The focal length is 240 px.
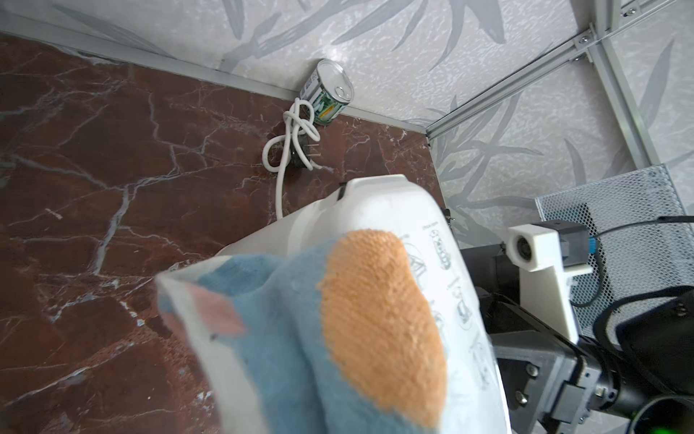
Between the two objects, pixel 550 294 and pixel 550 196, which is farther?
pixel 550 196

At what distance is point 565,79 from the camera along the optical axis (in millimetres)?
548

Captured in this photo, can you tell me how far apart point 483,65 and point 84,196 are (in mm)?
698

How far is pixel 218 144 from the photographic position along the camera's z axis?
1.027 feet

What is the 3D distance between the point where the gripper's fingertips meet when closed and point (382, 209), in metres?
0.06

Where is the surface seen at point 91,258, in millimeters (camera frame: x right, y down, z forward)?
(-225, 35, 216)

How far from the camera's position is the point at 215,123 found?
1.040ft

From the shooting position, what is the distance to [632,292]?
0.49 meters

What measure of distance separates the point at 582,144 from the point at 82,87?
0.84 meters

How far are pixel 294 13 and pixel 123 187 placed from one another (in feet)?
0.91

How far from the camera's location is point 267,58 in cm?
36.6

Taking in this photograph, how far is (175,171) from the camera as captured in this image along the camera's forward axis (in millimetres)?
274

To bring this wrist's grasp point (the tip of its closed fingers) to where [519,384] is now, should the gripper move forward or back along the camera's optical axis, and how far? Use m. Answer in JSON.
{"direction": "forward", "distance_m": 0.077}

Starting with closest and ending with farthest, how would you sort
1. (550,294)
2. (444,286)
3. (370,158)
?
(444,286), (550,294), (370,158)

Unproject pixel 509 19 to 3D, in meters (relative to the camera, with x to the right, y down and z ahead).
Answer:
(0.294, -0.328, 0.433)

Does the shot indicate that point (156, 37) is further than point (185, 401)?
Yes

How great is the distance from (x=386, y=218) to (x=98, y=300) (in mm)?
262

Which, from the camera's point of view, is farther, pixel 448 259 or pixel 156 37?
pixel 156 37

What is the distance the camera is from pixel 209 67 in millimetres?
349

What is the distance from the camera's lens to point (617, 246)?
492 mm

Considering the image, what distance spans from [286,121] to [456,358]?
1.133 ft

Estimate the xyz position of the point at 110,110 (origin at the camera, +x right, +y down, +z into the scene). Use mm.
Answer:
(-241, -101, 250)

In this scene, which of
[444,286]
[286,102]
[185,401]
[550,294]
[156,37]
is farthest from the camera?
[286,102]

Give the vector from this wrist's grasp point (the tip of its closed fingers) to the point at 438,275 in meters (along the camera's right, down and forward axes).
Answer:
(0.049, -0.021, 0.034)

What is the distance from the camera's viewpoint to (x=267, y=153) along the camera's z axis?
329 mm

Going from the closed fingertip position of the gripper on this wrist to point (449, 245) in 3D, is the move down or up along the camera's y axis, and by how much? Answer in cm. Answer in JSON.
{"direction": "up", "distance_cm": 3.4}

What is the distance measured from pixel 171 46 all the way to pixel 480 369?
442 mm
